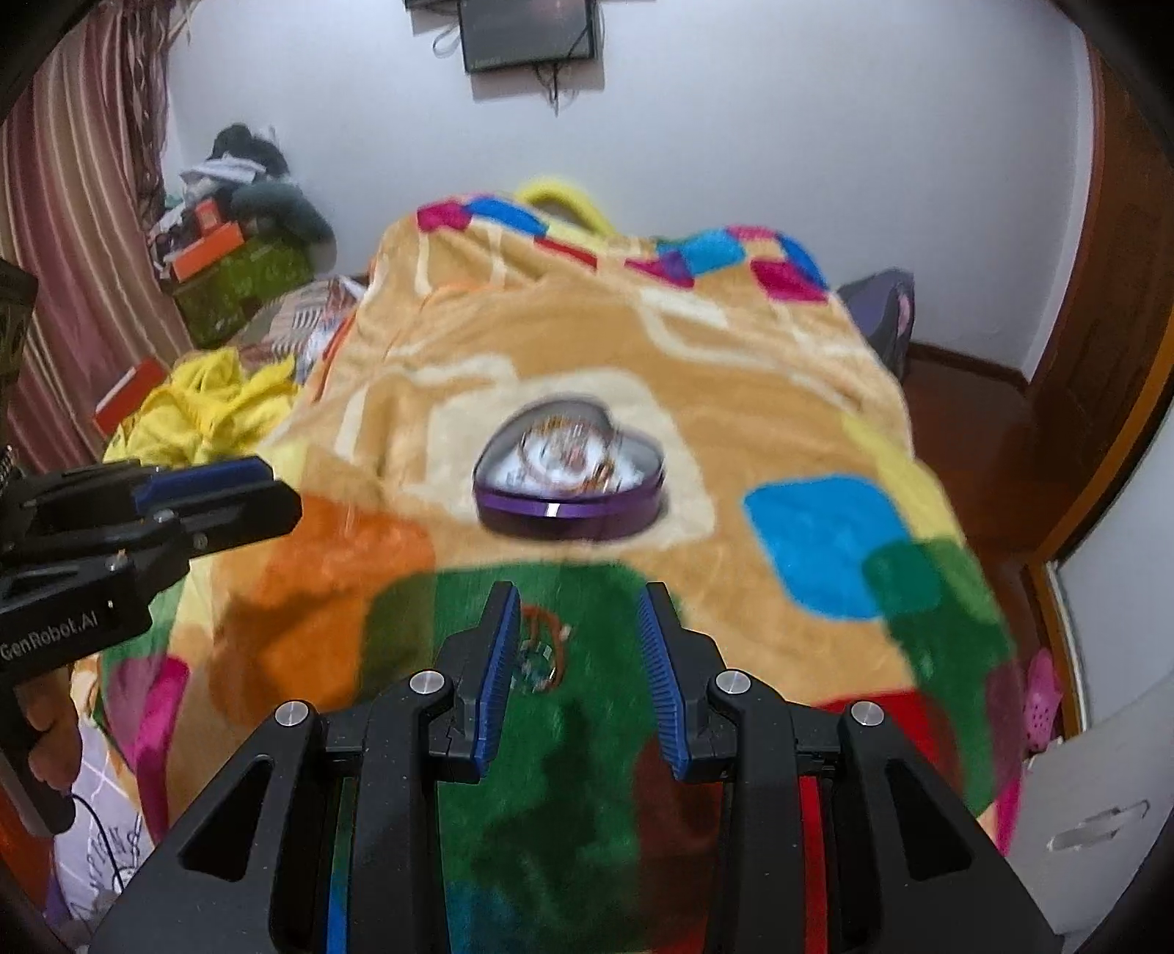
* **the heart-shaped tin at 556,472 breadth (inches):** 3.9
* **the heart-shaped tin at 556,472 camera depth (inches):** 9.8
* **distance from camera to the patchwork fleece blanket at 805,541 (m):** 0.217
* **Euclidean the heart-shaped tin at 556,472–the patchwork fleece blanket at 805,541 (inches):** 5.6
